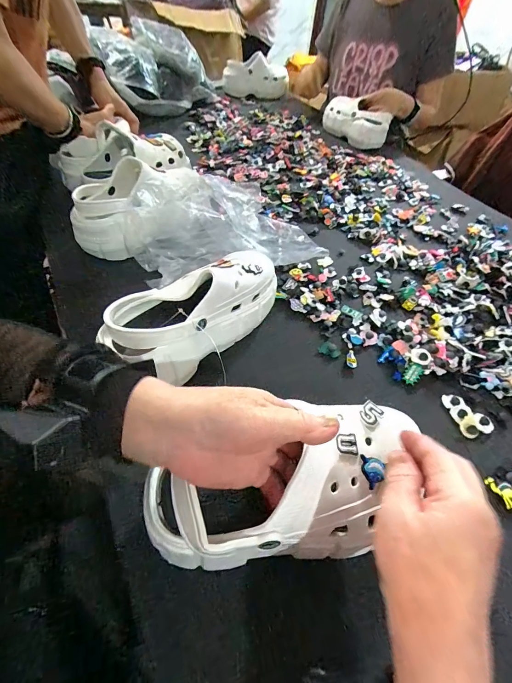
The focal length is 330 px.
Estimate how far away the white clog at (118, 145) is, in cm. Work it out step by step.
Edges: (51, 164), (177, 140)
Physical size ≈ 25.2 cm
Size in pixels = √((177 − 51)² + (164 − 140)²) = 128 px
Distance from the camera = focal length × physical size ÷ size in pixels = 330 × 25.2 ÷ 128 = 65.0 cm
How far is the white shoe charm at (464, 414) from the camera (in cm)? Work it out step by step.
Edges: (441, 396), (491, 432)
Physical size ≈ 7.5 cm
Size in pixels = √((491 − 441)² + (432 − 396)²) = 62 px
Distance from the camera = focal length × physical size ÷ size in pixels = 330 × 7.5 ÷ 62 = 39.9 cm
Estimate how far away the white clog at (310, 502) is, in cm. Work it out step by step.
Edges: (148, 471), (401, 447)
Physical size ≈ 20.7 cm
Size in pixels = √((401 − 148)² + (471 − 447)²) = 254 px
Distance from the camera = focal length × physical size ÷ size in pixels = 330 × 20.7 ÷ 254 = 26.9 cm
